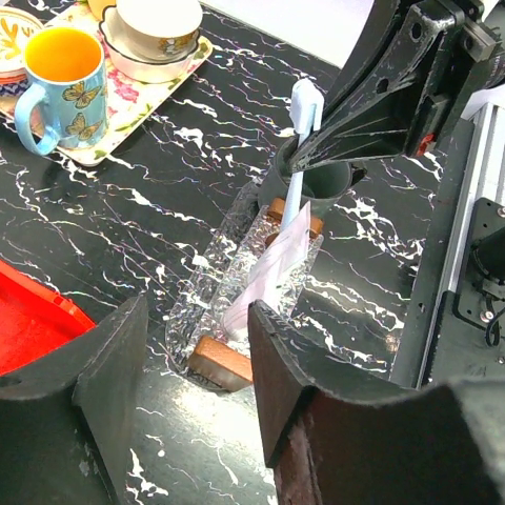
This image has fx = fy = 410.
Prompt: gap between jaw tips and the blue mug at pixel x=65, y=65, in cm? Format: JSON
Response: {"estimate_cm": 43.5}

